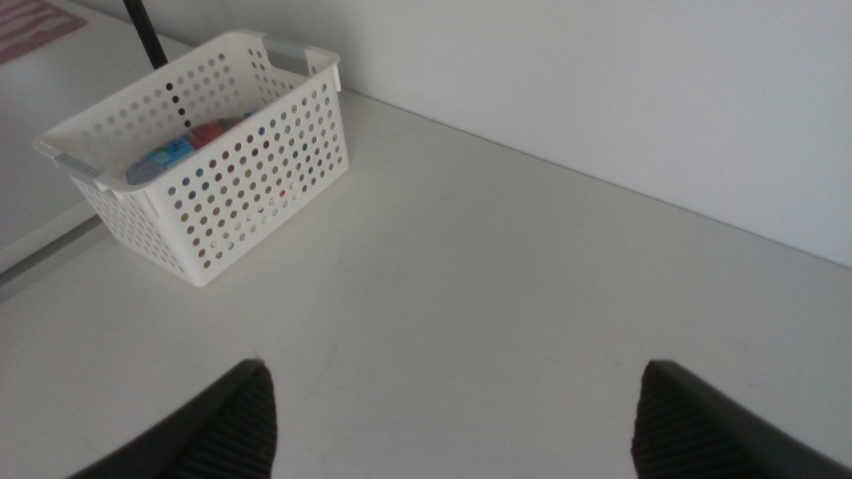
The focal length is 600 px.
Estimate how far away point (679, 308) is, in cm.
52.5
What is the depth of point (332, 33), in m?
0.827
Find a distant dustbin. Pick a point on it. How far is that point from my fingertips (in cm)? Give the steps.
Where the fingertips would meet: pixel (454, 404), depth ≈ 11.9 cm
Distant dustbin: pixel (200, 160), depth ≈ 54.6 cm
Ahead = object depth − fingertip depth = 54.6 − 11.9 = 42.7 cm
Right of the fingertips ≈ -20.4 cm
Down from the fingertips ≈ -10.6 cm
Straight-line distance = √(ahead² + right² + down²) = √(42.7² + (-20.4)² + (-10.6)²) = 48.5 cm
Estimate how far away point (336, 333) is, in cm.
54.9
